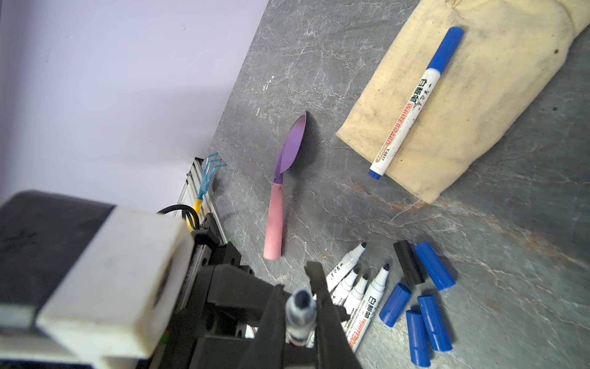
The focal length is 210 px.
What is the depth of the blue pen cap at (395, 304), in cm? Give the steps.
Real span ~ 3.7 cm
Opposite edges: (384, 323), (406, 286)
Apparent span = sqrt((406 - 384)**2 + (323 - 286)**2) = 43 px
Distance = focal length * real span / apparent span = 210 * 3.7 / 43 = 18.1 cm
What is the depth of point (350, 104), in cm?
26.4
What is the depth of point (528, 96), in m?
0.14
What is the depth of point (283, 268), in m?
0.30
